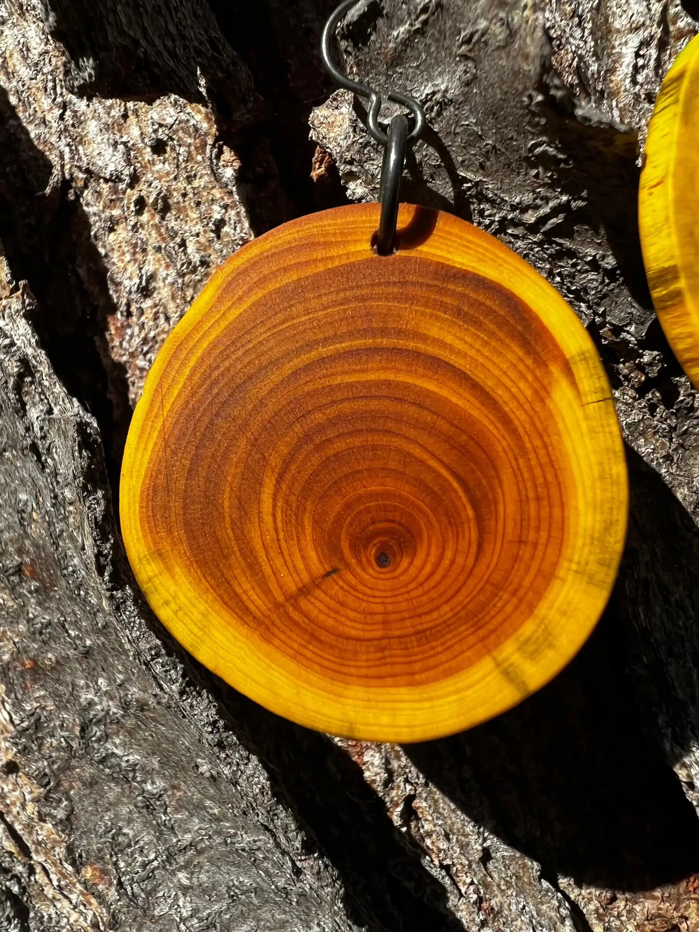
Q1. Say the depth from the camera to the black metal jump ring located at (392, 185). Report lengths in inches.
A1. About 2.5 inches.

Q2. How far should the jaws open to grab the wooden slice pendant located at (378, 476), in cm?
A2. 3.4 centimeters wide.

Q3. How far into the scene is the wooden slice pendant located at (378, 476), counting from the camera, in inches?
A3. The wooden slice pendant located at (378, 476) sits about 2.6 inches away.

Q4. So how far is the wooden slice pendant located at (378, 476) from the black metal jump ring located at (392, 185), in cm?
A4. Somewhere around 1.9 centimeters.

